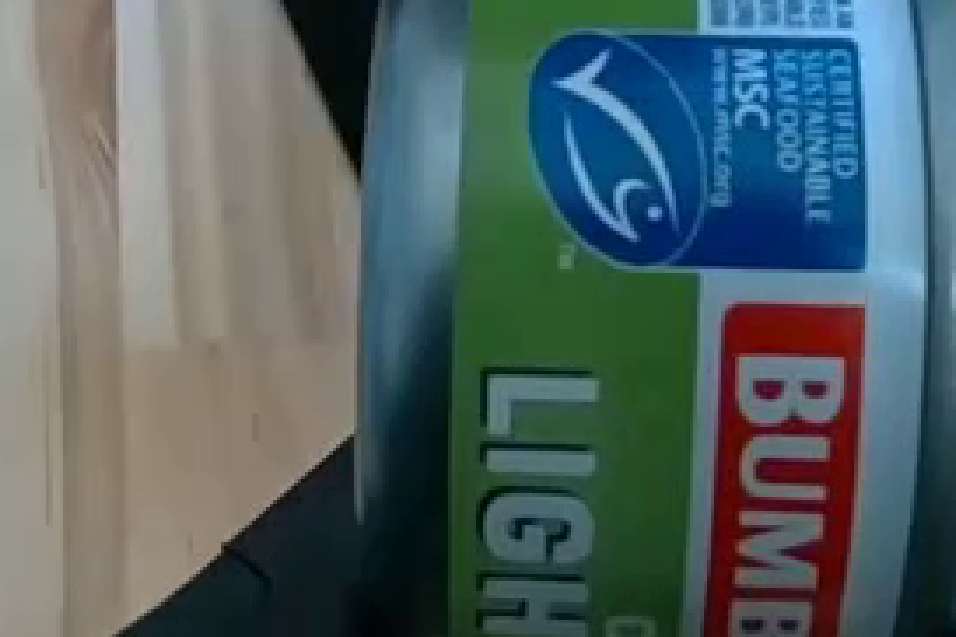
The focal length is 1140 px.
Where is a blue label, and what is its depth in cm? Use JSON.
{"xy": [695, 131], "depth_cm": 6.3}
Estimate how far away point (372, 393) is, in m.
0.065
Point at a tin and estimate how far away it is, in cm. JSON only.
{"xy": [670, 358], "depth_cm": 6.2}
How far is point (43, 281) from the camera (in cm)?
20.3
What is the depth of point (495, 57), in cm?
6.5
